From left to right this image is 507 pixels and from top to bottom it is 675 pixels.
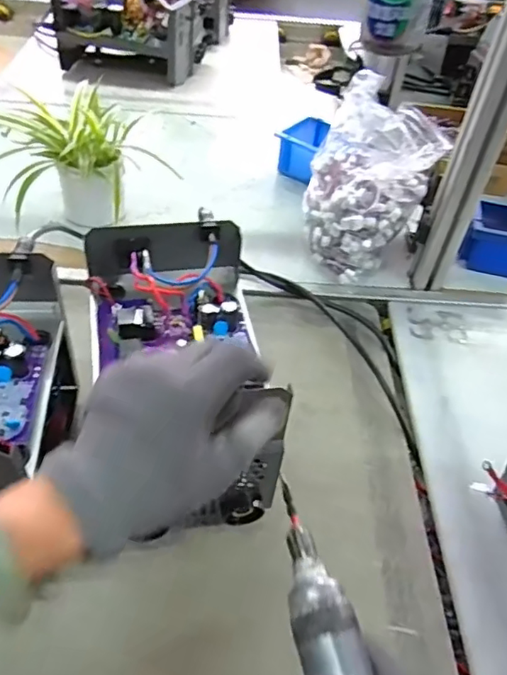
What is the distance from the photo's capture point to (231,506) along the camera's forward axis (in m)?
0.512

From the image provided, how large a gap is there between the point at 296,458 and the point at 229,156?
64.0 cm

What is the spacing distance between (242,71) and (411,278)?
31.80 inches

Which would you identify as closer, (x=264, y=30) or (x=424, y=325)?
(x=424, y=325)

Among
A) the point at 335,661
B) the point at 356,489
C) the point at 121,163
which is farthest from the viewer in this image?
the point at 121,163

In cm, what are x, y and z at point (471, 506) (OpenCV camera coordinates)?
(21.8, 16.8, 57.2)

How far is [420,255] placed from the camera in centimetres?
76.9

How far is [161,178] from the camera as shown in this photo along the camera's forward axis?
0.831m

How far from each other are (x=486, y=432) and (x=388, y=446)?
0.362 feet

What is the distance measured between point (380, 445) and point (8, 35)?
1514 millimetres

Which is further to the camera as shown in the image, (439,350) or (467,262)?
(467,262)

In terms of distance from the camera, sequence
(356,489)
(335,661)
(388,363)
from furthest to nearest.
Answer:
(388,363) → (356,489) → (335,661)

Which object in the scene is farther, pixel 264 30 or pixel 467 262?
pixel 264 30

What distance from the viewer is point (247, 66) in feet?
4.440

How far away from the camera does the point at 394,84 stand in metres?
1.019

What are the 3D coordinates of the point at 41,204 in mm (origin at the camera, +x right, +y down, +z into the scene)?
(-312, -196, 820)

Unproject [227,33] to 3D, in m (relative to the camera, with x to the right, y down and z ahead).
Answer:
(-0.067, -0.772, 1.417)

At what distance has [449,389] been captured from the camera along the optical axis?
67.3cm

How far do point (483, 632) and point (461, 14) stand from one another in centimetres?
118.3

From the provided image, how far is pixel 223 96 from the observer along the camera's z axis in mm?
1223

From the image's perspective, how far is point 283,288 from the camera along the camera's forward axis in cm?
75.7

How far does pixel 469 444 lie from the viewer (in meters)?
0.617

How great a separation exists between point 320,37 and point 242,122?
559 mm
